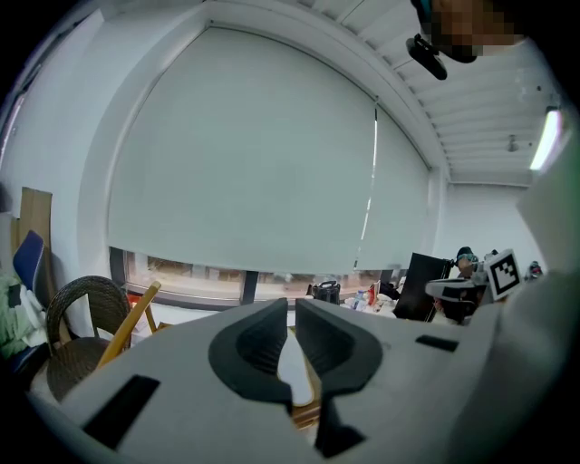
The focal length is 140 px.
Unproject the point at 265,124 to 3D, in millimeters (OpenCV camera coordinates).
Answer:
(-138, -607, 660)

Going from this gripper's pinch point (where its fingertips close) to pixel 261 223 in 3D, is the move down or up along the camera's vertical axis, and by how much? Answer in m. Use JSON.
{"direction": "up", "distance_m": 0.094}

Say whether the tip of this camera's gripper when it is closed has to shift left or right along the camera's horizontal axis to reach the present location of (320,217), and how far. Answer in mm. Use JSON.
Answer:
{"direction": "right", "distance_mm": 193}

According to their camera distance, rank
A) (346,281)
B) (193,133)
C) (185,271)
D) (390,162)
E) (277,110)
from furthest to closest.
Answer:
(346,281), (390,162), (185,271), (277,110), (193,133)

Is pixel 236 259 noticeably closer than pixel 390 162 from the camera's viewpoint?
Yes

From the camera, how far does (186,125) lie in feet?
1.656

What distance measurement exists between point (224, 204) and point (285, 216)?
33.5cm

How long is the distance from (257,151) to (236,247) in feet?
1.746

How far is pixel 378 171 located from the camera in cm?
107.2

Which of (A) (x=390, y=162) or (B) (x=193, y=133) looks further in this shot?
(A) (x=390, y=162)

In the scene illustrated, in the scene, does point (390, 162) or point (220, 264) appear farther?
point (390, 162)

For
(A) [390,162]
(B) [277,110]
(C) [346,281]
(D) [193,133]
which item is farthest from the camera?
(C) [346,281]

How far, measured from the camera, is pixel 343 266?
1020mm

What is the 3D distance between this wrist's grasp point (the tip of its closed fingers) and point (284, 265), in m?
0.726

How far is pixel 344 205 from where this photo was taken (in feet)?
3.091

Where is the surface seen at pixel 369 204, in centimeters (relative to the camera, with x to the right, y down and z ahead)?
(67.8, -22.6, 105.5)

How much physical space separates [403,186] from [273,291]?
1.820 m

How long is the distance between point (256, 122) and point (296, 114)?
0.922ft

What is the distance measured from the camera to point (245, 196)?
0.682 m

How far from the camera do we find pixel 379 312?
1.050 meters

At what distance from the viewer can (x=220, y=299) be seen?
2.808ft

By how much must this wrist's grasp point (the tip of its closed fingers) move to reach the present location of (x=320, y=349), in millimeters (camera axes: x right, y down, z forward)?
(13, 26, -36)

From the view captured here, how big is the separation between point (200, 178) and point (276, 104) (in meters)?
0.633

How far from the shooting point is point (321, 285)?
923 millimetres

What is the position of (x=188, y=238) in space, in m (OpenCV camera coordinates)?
(-0.507, 0.040, 0.601)

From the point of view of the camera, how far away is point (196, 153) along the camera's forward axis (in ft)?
1.825

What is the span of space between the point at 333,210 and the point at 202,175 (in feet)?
2.679
